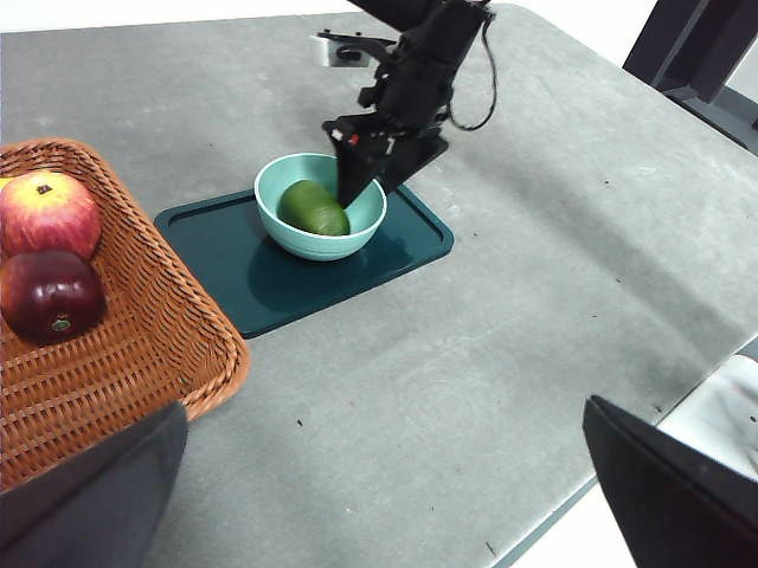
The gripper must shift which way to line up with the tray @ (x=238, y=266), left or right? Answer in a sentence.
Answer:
Measured against the claw, the tray @ (x=238, y=266) lies left.
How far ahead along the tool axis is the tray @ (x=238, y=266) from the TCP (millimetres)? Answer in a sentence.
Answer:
Moving straight along its axis, the tool tip reaches the level of the tray @ (x=238, y=266) after 354 millimetres.
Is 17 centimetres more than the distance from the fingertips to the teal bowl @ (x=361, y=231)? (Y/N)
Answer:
N.
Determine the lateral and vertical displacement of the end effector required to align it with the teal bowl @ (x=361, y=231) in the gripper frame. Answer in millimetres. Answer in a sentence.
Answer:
The in-plane displacement from the gripper axis to the teal bowl @ (x=361, y=231) amounts to 24 millimetres to the left and 52 millimetres down.
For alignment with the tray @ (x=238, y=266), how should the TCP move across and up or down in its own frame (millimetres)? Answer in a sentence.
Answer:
In the end effector's frame, pointing the fingers straight at the tray @ (x=238, y=266) calls for a shift of 135 millimetres to the left and 83 millimetres down.
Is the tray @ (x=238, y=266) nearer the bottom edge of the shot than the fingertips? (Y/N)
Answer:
N.
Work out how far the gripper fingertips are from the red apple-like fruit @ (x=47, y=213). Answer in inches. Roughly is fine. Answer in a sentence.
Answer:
Measured from the fingertips, the red apple-like fruit @ (x=47, y=213) is 14 inches away.
